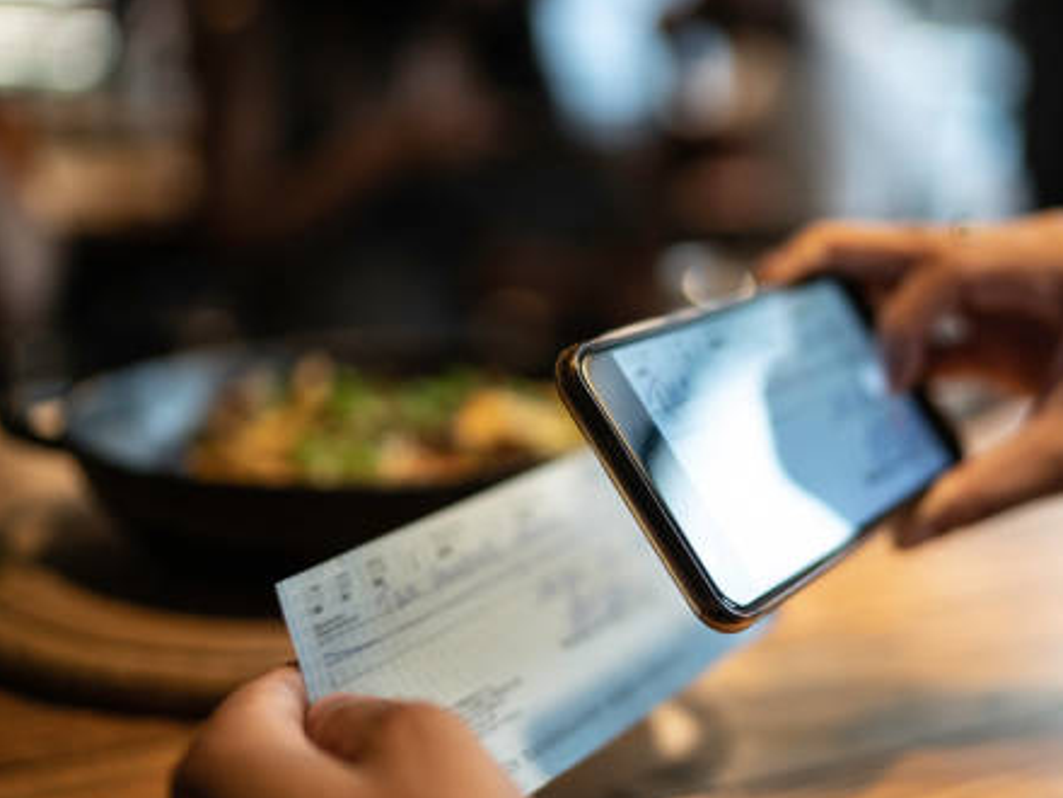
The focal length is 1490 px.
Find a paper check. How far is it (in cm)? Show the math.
Pixel: (506, 617)
Endpoints: (283, 608), (742, 637)
Apparent span = sqrt((742 - 283)^2 + (637 - 608)^2) = 460 px
Actual span ≈ 11.3 cm
Distance = focal length * actual span / apparent span = 1490 * 11.3 / 460 = 36.6 cm
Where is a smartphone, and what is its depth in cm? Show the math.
Pixel: (754, 438)
Endpoints: (571, 414), (948, 467)
Apparent span = sqrt((948 - 571)^2 + (467 - 414)^2) = 381 px
Actual span ≈ 9.4 cm
Distance = focal length * actual span / apparent span = 1490 * 9.4 / 381 = 36.8 cm
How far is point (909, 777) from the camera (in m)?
0.407
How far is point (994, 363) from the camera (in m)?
0.481
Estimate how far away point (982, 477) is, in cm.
43.2
